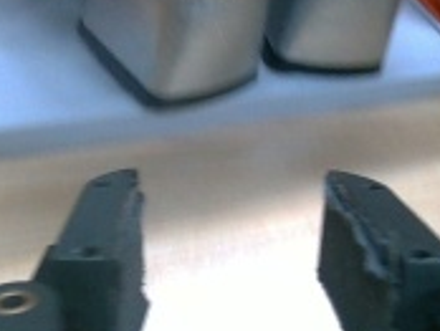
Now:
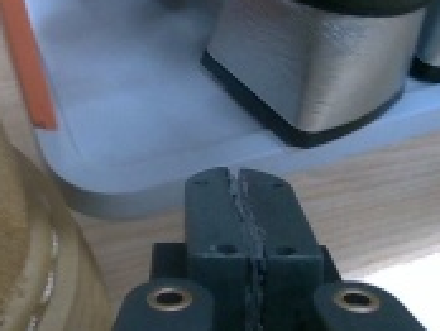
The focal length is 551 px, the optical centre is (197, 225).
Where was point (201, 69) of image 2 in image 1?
[76, 37]
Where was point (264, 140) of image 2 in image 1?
[124, 103]
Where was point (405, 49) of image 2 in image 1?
[253, 32]
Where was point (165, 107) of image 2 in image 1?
[38, 66]
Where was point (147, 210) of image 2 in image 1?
[7, 153]
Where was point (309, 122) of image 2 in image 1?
[163, 88]
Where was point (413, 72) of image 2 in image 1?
[266, 60]
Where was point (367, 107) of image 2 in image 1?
[218, 81]
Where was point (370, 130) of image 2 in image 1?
[224, 106]
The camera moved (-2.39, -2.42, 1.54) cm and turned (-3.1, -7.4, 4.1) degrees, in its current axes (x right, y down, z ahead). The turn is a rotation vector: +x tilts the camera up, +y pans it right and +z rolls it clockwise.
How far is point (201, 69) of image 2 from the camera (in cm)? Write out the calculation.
Same point in image 1: (76, 37)
Lens distortion: small
Without the rotation = (76, 37) rotated by (3.1, 7.4, -4.1) degrees = (133, 14)
Disparity in x = 133 − 201 = -68 px
Pixels from centre = 133 − 197 = -64 px
Depth = (focal length × move right − pixels from centre × move ahead) / disparity = (551 × (-2.39) − (-64) × 1.54) / (-68) = (-1316.89 − (-98.56)) / (-68) = -1218.33 / (-68) = 17.9 cm
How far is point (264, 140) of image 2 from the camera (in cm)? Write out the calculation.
Same point in image 1: (124, 103)
Lens distortion: small
Without the rotation = (124, 103) rotated by (3.1, 7.4, -4.1) degrees = (185, 76)
Disparity in x = 185 − 264 = -79 px
Pixels from centre = 185 − 197 = -12 px
Depth = (focal length × move right − pixels from centre × move ahead) / disparity = (551 × (-2.39) − (-12) × 1.54) / (-79) = (-1316.89 − (-18.48)) / (-79) = -1298.41 / (-79) = 16.4 cm
